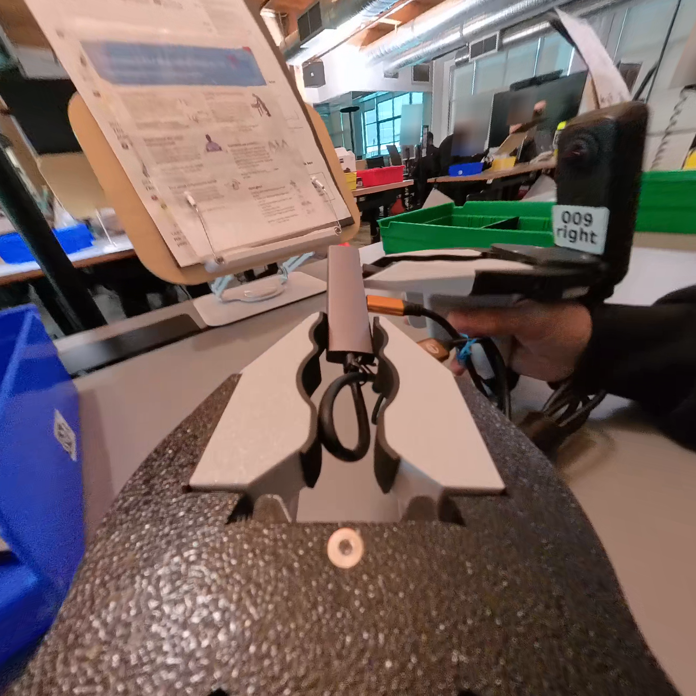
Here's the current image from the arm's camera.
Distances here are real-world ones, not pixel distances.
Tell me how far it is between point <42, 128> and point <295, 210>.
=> around 1392 millimetres
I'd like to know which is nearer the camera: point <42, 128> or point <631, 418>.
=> point <631, 418>
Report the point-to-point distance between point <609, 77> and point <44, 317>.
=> around 3278 millimetres
